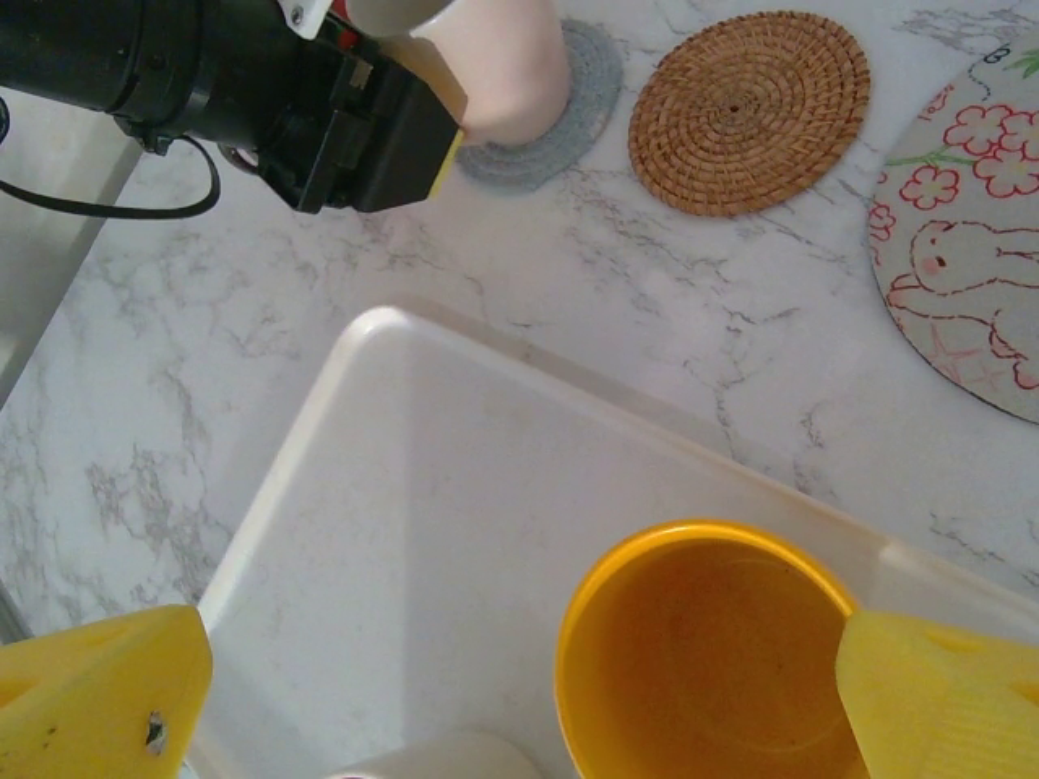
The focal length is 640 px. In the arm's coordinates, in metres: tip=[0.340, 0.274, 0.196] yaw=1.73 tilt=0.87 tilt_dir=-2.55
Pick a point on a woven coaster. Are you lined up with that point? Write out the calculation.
Woven coaster: pixel (747, 111)
Going straight down, the gripper lands at: (727, 629)
Offset right in the image ≈ 0.032 m
Offset up in the image ≈ 0.227 m
Image right, in the arm's axes = (cos(yaw), sin(yaw)) = (cos(1.73), sin(1.73)) = (-0.159, 0.987)
Image up, in the arm's axes = (-sin(yaw), cos(yaw)) = (-0.987, -0.159)
Move = offset right · image right + offset up · image up = 0.032 · (-0.159, 0.987) + 0.227 · (-0.987, -0.159) = (-0.229, -0.005) m
Target = tip + move = (0.340, 0.274) + (-0.229, -0.005) = (0.111, 0.269) m
Length of the move = √((-0.229)² + (-0.005)²) = 0.229 m
Lined up (within 0.02 m)? 0.229 ≥ 0.02, so no
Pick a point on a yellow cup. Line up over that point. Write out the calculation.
Yellow cup: pixel (707, 656)
Going straight down, the gripper lands at: (727, 629)
Offset right in the image ≈ -0.009 m
Offset up in the image ≈ -0.010 m
Image right, in the arm's axes = (cos(yaw), sin(yaw)) = (cos(1.73), sin(1.73)) = (-0.159, 0.987)
Image up, in the arm's axes = (-sin(yaw), cos(yaw)) = (-0.987, -0.159)
Move = offset right · image right + offset up · image up = -0.009 · (-0.159, 0.987) + (-0.010) · (-0.987, -0.159) = (0.011, -0.007) m
Target = tip + move = (0.340, 0.274) + (0.011, -0.007) = (0.351, 0.267) m
Length of the move = √(0.011² + (-0.007)²) = 0.013 m
Lined up before the move (within 0.02 m)? 0.013 < 0.02, so yes
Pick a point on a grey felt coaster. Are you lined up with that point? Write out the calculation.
Grey felt coaster: pixel (582, 94)
Going straight down, the gripper lands at: (727, 629)
Offset right in the image ≈ -0.048 m
Offset up in the image ≈ 0.269 m
Image right, in the arm's axes = (cos(yaw), sin(yaw)) = (cos(1.73), sin(1.73)) = (-0.159, 0.987)
Image up, in the arm's axes = (-sin(yaw), cos(yaw)) = (-0.987, -0.159)
Move = offset right · image right + offset up · image up = -0.048 · (-0.159, 0.987) + 0.269 · (-0.987, -0.159) = (-0.258, -0.090) m
Target = tip + move = (0.340, 0.274) + (-0.258, -0.090) = (0.082, 0.184) m
Length of the move = √((-0.258)² + (-0.090)²) = 0.273 m
Lined up (within 0.02 m)? 0.273 ≥ 0.02, so no
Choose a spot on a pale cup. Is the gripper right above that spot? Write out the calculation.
Pale cup: pixel (495, 73)
Going straight down, the gripper lands at: (727, 629)
Offset right in the image ≈ -0.066 m
Offset up in the image ≈ 0.237 m
Image right, in the arm's axes = (cos(yaw), sin(yaw)) = (cos(1.73), sin(1.73)) = (-0.159, 0.987)
Image up, in the arm's axes = (-sin(yaw), cos(yaw)) = (-0.987, -0.159)
Move = offset right · image right + offset up · image up = -0.066 · (-0.159, 0.987) + 0.237 · (-0.987, -0.159) = (-0.223, -0.103) m
Target = tip + move = (0.340, 0.274) + (-0.223, -0.103) = (0.117, 0.171) m
Length of the move = √((-0.223)² + (-0.103)²) = 0.246 m
Lined up (within 0.02 m)? 0.246 ≥ 0.02, so no
